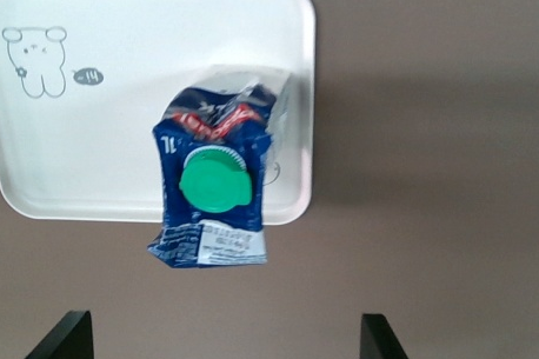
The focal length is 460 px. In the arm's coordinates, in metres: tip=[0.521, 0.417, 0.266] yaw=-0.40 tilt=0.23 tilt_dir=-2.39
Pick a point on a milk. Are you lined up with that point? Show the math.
Milk: at (218, 183)
Spot straight below the gripper: (259, 201)
Offset right in the picture ≈ -0.022 m
Offset up in the picture ≈ 0.014 m
Picture right, in the arm's axes = (cos(yaw), sin(yaw)) = (cos(-0.40), sin(-0.40)) = (0.921, -0.389)
Picture up, in the arm's axes = (-sin(yaw), cos(yaw)) = (0.389, 0.921)
Move = offset right · picture right + offset up · picture up = -0.022 · (0.921, -0.389) + 0.014 · (0.389, 0.921) = (-0.015, 0.021) m
Goal = tip + move = (0.521, 0.417) + (-0.015, 0.021) = (0.506, 0.438) m
Distance to move = √((-0.015)² + 0.021²) = 0.026 m
Lined up (within 0.02 m)? 0.026 ≥ 0.02, so no
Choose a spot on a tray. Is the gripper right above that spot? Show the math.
Tray: at (118, 134)
Spot straight below the gripper: (259, 201)
Offset right in the picture ≈ -0.149 m
Offset up in the picture ≈ -0.007 m, ignoring height (the point only appears above the landing spot because of the viewpoint)
Picture right, in the arm's axes = (cos(yaw), sin(yaw)) = (cos(-0.40), sin(-0.40)) = (0.921, -0.389)
Picture up, in the arm's axes = (-sin(yaw), cos(yaw)) = (0.389, 0.921)
Move = offset right · picture right + offset up · picture up = -0.149 · (0.921, -0.389) + (-0.007) · (0.389, 0.921) = (-0.140, 0.052) m
Goal = tip + move = (0.521, 0.417) + (-0.140, 0.052) = (0.381, 0.469) m
Distance to move = √((-0.140)² + 0.052²) = 0.149 m
Lined up (within 0.02 m)? 0.149 ≥ 0.02, so no
